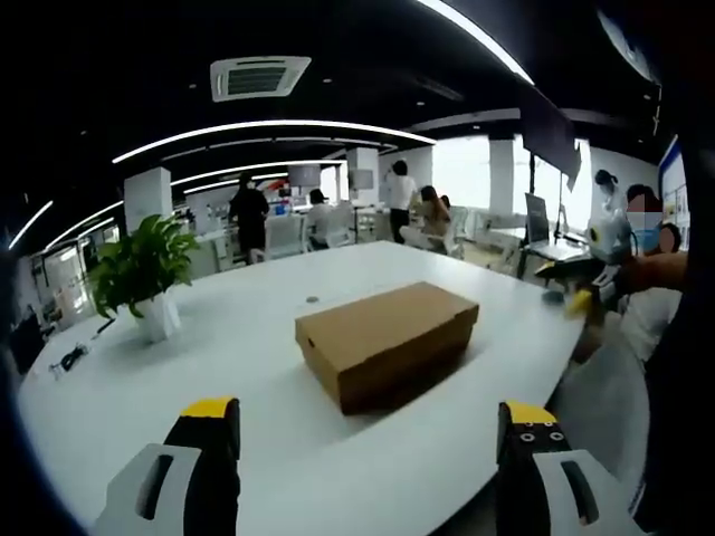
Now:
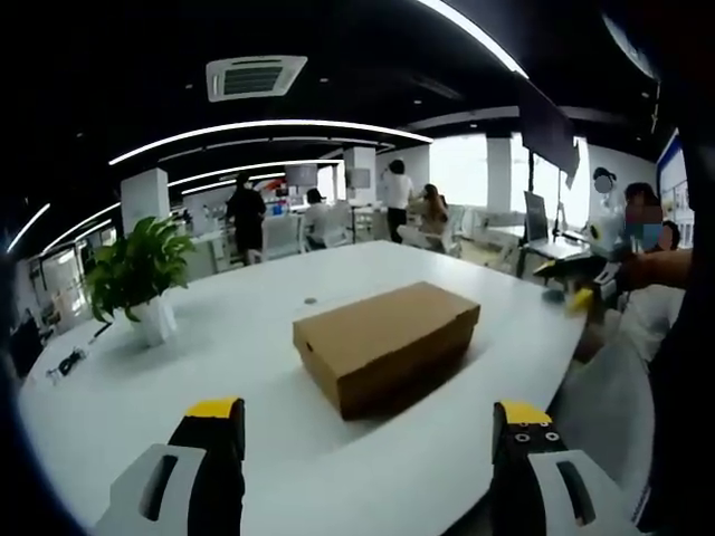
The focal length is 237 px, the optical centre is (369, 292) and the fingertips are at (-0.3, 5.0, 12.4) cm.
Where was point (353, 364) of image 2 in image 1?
[353, 360]
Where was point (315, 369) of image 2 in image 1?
[316, 364]
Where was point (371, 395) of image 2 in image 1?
[370, 391]
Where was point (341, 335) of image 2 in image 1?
[342, 331]
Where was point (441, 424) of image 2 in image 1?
[440, 421]
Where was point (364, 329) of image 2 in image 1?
[365, 326]
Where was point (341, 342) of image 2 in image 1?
[342, 339]
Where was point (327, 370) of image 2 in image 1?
[328, 365]
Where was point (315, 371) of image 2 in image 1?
[316, 367]
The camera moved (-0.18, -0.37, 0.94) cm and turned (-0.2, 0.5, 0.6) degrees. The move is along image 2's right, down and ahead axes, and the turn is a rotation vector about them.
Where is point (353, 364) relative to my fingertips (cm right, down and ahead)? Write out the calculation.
Match in image 1: (353, 360)
Lens distortion: small
With the camera's turn undone = (353, 360) rotated by (0.2, -0.5, -0.6) degrees = (352, 359)
Parallax in y = 359 − 364 = -5 px, too small to triangulate
Depth by eye ≈ 27.9 cm
Right of the camera ≈ -2.0 cm
Down from the camera ≈ 8.8 cm
From the fingertips = (right, down, depth) − fingertips = (-2.0, 8.8, 27.9) − (-0.3, 5.0, 12.4) = (-1.7, 3.8, 15.5) cm
Between the fingers? no
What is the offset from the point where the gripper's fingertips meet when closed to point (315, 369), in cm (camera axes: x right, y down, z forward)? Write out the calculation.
Match in image 1: (316, 364)
Lens distortion: small
With the camera's turn undone = (316, 364) rotated by (0.2, -0.5, -0.6) degrees = (315, 364)
Parallax in y = 364 − 369 = -5 px, too small to triangulate
Depth by eye ≈ 33.0 cm
Right of the camera ≈ -8.0 cm
Down from the camera ≈ 11.3 cm
From the fingertips = (right, down, depth) − fingertips = (-8.0, 11.3, 33.0) − (-0.3, 5.0, 12.4) = (-7.7, 6.3, 20.6) cm
Between the fingers? no
